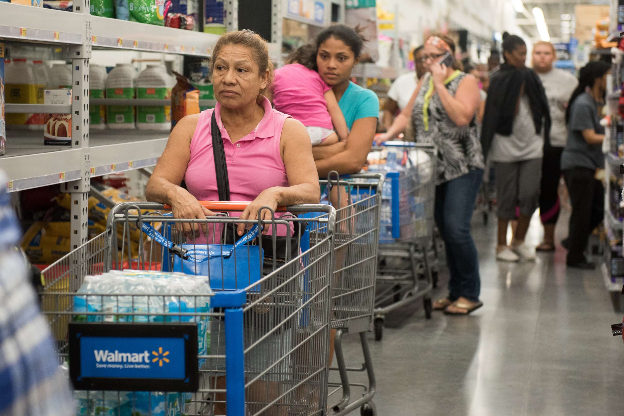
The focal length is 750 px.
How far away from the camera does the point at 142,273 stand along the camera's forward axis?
69.0 inches

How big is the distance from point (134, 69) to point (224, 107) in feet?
7.73

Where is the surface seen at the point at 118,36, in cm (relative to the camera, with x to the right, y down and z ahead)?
(-79, -71, 309)

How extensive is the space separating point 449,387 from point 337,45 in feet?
5.76

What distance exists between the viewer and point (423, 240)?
496 cm

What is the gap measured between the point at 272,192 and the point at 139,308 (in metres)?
0.75

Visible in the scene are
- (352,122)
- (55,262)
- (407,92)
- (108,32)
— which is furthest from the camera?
(407,92)

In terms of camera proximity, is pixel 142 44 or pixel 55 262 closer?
pixel 55 262

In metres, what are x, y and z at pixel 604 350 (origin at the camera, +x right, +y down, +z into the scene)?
(1.70, 0.83, 4.36)

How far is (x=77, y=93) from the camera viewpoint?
287 cm

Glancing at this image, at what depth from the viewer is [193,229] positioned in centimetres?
218

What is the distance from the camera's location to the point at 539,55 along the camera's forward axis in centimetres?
741

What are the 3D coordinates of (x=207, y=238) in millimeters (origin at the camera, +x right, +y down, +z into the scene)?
(-291, 85, 2084)

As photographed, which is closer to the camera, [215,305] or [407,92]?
[215,305]

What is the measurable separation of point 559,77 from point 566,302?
2867mm

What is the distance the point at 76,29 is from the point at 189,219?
3.70 feet

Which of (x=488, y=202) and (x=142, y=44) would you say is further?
(x=488, y=202)

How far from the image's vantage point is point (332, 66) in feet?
11.4

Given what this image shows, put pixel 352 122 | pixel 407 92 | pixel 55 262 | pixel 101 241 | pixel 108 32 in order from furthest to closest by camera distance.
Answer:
pixel 407 92 > pixel 352 122 > pixel 108 32 > pixel 101 241 > pixel 55 262

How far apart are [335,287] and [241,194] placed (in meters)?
0.65

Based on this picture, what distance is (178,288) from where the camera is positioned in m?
1.64

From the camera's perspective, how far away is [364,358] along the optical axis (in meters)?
3.17

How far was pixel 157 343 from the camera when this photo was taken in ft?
4.98
